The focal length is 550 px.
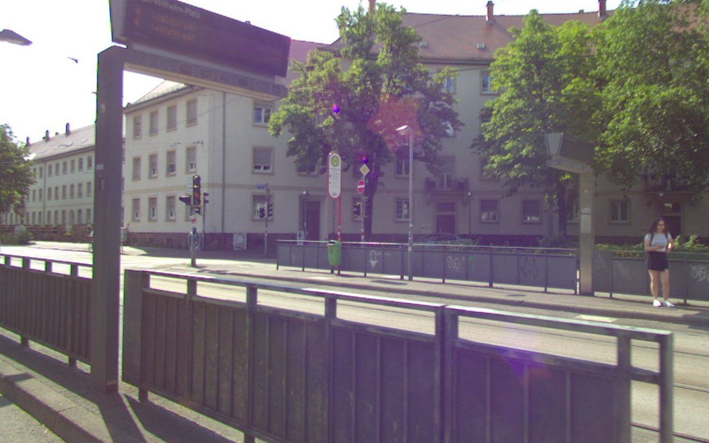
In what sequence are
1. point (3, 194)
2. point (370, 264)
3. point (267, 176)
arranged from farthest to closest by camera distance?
1. point (3, 194)
2. point (267, 176)
3. point (370, 264)

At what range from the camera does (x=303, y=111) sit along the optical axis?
30.8 meters

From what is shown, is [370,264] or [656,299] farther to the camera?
[370,264]

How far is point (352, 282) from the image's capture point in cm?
1355

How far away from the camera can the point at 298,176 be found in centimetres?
3697

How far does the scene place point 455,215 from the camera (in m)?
38.7

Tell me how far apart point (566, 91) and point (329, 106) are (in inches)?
506

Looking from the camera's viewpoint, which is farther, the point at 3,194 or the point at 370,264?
the point at 3,194

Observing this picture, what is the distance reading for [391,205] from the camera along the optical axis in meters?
38.4

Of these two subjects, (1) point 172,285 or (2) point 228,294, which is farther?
(1) point 172,285

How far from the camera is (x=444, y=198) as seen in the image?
127 feet

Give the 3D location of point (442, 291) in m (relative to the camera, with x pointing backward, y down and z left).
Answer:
(-11.58, 1.44, -1.88)

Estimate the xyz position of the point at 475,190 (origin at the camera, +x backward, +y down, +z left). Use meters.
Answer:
(-38.69, -2.19, -8.73)

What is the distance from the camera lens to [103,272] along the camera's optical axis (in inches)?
749

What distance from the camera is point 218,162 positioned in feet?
115

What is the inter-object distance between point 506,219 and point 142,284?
29.0 meters

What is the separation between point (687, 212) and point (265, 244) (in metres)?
27.6

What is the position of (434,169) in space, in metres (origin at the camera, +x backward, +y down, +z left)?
(-33.10, -3.08, -4.93)

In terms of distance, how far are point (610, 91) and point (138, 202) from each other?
107 feet

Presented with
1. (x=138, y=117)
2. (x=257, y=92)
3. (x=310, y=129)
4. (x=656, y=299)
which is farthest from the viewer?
(x=138, y=117)

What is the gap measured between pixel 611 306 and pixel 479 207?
30.1 m

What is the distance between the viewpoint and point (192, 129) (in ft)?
118

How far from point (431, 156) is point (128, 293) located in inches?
934
